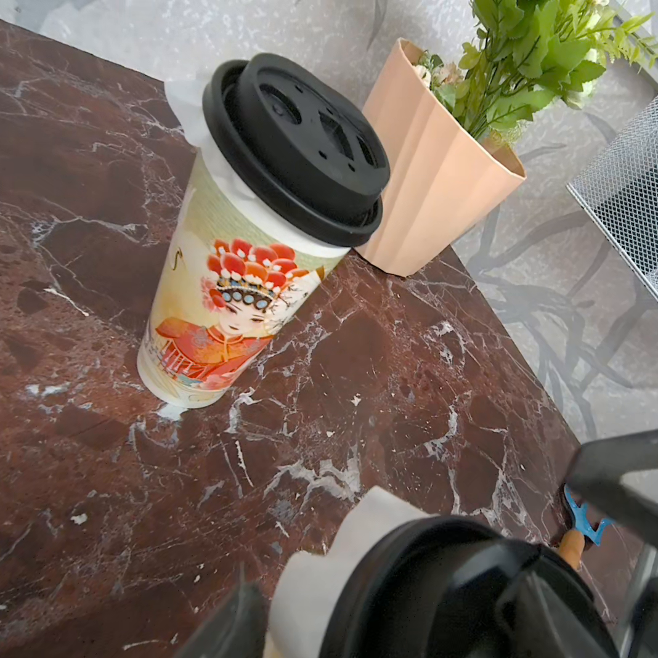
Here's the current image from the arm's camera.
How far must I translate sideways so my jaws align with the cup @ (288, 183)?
3.9 cm to the left or so.

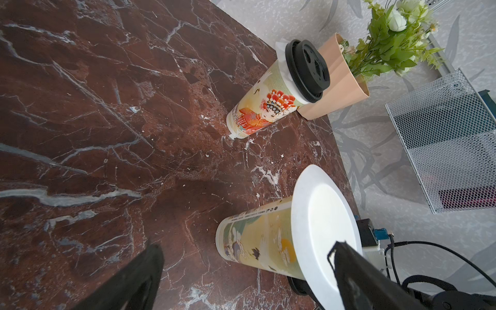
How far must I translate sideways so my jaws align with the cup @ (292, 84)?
6.3 cm to the right or so.

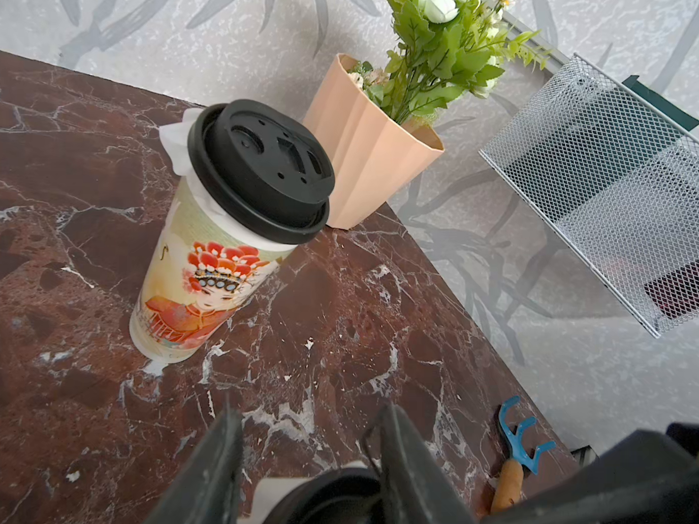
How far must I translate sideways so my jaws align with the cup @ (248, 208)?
2.8 cm to the left or so.

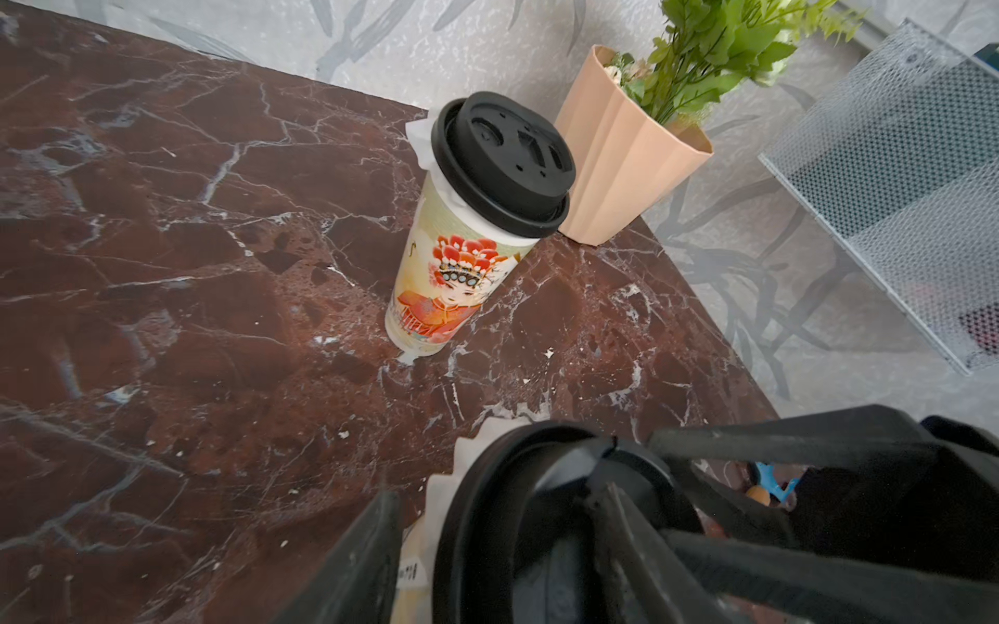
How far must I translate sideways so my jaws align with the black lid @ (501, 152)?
0.2 cm to the right or so.

